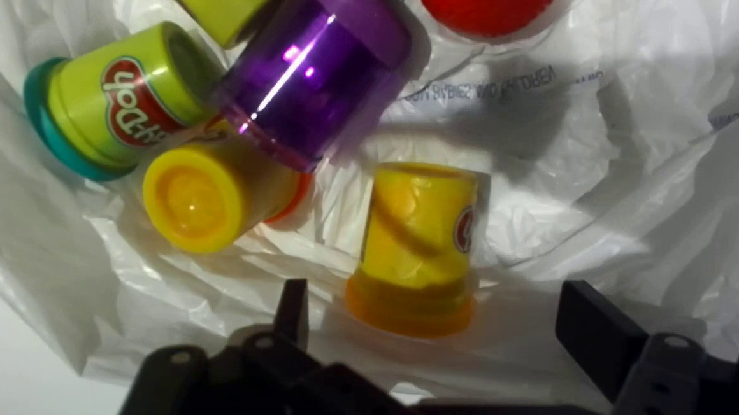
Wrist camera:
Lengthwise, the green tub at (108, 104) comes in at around six centimetres.
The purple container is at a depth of fourteen centimetres.
